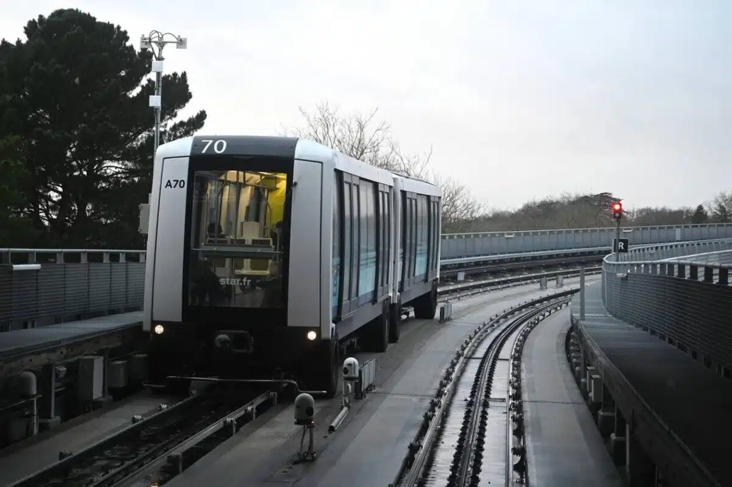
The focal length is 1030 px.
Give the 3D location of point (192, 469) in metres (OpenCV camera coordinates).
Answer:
(-1.66, 2.16, 9.89)

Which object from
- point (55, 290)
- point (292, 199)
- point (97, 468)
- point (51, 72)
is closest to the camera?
point (97, 468)

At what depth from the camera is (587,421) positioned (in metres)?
13.7

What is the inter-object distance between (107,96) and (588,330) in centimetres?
2982

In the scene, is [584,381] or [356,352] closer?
[584,381]

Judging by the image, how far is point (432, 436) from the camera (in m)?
11.9

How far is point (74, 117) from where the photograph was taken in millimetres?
41469

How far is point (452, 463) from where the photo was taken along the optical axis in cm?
1073

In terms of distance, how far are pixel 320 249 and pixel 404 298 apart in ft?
32.3

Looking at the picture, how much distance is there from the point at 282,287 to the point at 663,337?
6159 mm

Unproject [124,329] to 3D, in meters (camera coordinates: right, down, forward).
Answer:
(-3.46, 1.23, 14.81)

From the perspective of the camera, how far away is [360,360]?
749 inches

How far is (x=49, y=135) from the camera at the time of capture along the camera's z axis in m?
39.8

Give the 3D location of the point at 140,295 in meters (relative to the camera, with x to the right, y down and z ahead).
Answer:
(-4.40, 1.01, 20.17)

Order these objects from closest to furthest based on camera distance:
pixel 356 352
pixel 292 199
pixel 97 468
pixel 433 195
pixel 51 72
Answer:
pixel 97 468, pixel 292 199, pixel 356 352, pixel 433 195, pixel 51 72

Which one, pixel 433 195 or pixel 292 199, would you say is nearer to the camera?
pixel 292 199

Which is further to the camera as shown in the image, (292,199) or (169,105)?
(169,105)

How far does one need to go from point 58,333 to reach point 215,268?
228 centimetres

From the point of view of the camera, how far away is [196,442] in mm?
10945

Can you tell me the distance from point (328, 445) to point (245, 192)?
3716 mm

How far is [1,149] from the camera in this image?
3509cm

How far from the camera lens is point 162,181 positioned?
44.0ft

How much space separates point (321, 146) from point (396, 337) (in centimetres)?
927
